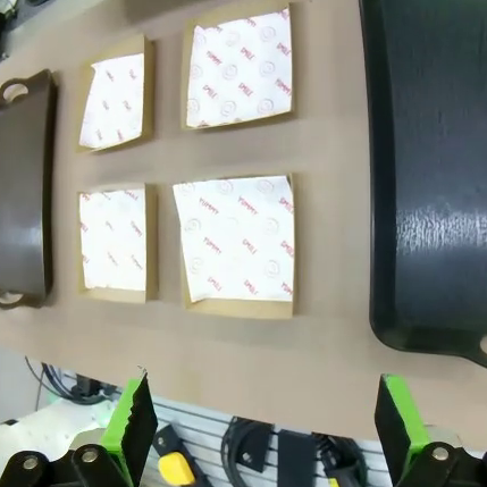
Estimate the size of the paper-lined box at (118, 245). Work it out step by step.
Actual span ≈ 14.9 cm
Opposite edges: (117, 185), (119, 301)
Span in the image = √((119 - 117)² + (301 - 185)²) = 116 px
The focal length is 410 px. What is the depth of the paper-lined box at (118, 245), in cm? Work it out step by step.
Depth = focal length × actual span / span in the image = 410 × 14.9 / 116 = 52.7 cm
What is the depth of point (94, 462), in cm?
10.2
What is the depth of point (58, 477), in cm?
10.2
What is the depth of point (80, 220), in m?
0.53
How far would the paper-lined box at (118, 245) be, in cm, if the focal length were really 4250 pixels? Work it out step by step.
Depth = focal length × actual span / span in the image = 4250 × 14.9 / 116 = 545.9 cm
